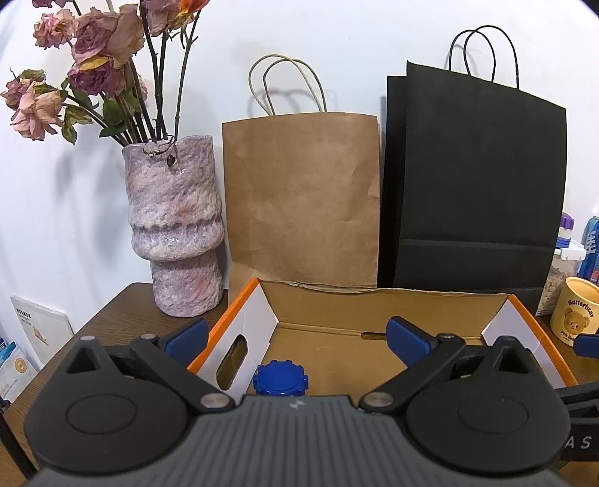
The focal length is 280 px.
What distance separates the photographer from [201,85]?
0.359 meters

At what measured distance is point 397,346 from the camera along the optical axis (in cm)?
12.4

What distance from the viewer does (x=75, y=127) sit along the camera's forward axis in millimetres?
392

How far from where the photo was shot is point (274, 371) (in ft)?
0.852

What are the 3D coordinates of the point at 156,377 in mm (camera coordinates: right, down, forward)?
(-42, 38, 69)

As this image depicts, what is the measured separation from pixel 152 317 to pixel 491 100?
53.7 cm

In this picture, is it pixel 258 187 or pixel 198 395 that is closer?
pixel 198 395

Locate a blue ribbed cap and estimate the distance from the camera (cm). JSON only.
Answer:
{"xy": [280, 378], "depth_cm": 25.0}

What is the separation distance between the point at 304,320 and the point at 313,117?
10.03 inches

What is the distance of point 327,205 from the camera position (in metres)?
0.339

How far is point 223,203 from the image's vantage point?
15.92 inches

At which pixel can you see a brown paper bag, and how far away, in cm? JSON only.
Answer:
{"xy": [303, 195], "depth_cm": 34.2}

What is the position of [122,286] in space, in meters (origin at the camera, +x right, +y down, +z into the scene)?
(-0.373, 0.077, 0.507)

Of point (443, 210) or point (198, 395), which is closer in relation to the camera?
point (198, 395)

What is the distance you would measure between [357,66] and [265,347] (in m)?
0.394

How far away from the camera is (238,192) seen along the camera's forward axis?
36.8cm

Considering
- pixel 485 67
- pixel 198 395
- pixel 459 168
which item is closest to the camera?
pixel 198 395

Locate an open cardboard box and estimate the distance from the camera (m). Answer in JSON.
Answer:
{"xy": [374, 299], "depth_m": 0.318}

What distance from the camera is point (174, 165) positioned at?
290 mm

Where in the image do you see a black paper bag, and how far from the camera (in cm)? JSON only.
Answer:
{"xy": [476, 187], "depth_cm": 26.9}

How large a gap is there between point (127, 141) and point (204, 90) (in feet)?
0.475
